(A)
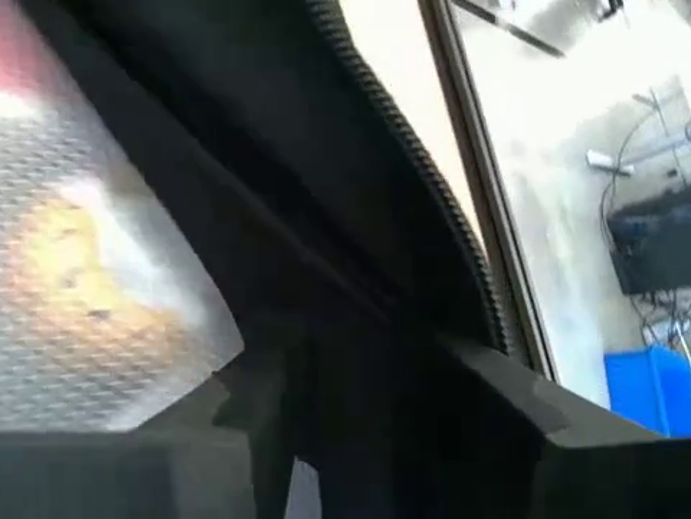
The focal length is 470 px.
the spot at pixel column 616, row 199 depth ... 112 inches
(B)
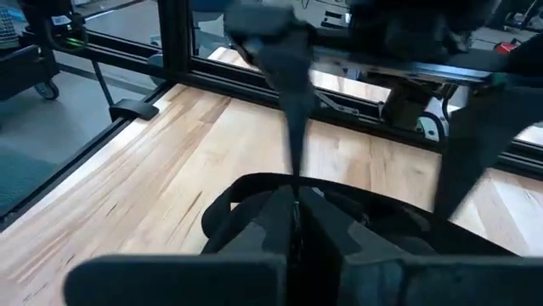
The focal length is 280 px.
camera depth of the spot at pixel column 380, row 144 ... 16 inches
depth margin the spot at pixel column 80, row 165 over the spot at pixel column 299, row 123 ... 6 inches
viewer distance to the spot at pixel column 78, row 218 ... 10 inches
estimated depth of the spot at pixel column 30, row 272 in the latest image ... 8 inches
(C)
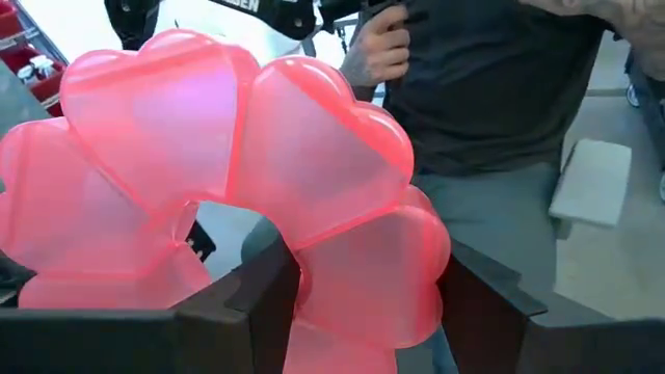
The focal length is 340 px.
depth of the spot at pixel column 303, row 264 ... 4 inches
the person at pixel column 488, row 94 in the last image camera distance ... 24 inches
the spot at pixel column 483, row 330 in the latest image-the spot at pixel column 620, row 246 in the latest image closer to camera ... The spot at pixel column 483, row 330 in the latest image
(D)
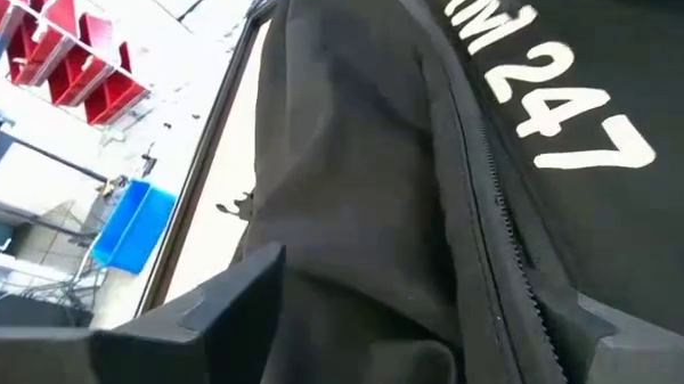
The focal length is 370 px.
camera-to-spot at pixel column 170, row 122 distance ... 131 inches
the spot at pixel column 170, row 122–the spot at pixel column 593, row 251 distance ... 144 inches
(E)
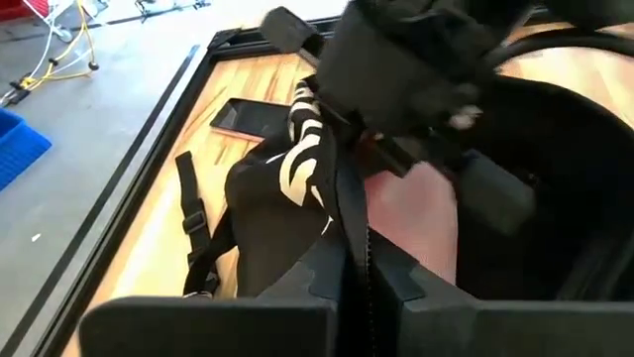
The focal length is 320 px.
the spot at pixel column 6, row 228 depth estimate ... 72 inches
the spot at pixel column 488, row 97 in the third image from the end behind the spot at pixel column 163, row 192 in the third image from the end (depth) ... 20 inches
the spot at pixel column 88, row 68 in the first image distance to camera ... 5 inches
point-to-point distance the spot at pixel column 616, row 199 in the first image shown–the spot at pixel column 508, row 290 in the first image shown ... 114 inches
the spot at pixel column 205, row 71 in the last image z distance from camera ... 25 inches
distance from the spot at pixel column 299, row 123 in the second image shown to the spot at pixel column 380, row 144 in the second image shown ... 12 inches
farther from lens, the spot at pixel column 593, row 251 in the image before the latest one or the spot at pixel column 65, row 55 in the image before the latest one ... The spot at pixel column 65, row 55 in the image before the latest one
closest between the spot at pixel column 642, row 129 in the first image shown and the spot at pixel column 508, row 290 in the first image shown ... The spot at pixel column 508, row 290 in the first image shown
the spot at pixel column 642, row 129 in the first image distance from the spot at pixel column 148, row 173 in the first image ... 159 inches
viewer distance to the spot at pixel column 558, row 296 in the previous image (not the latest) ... 3 inches
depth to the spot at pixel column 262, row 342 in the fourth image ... 3 inches
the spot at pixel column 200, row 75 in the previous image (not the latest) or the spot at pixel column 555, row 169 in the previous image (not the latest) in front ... The spot at pixel column 555, row 169 in the previous image (not the latest)
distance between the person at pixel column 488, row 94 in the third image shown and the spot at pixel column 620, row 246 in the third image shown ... 41 inches
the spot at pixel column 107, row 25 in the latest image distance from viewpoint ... 131 inches
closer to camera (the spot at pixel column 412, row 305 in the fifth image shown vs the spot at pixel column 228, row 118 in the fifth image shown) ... The spot at pixel column 412, row 305 in the fifth image shown
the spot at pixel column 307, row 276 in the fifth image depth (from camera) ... 3 inches
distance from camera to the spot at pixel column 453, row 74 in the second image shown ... 6 inches
